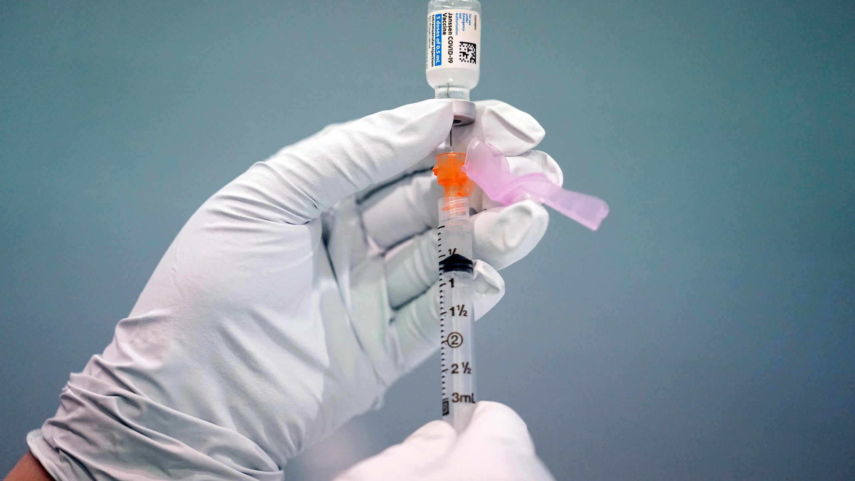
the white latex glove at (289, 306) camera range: 23.0 centimetres
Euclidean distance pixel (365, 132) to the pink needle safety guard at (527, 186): 5.4 centimetres
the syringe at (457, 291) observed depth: 20.7 centimetres
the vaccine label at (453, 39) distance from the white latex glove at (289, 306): 9.9 centimetres
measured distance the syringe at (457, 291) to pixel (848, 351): 20.2 centimetres
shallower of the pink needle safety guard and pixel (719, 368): the pink needle safety guard
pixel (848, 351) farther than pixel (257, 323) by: 8.4 centimetres
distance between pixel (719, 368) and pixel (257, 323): 19.9 centimetres
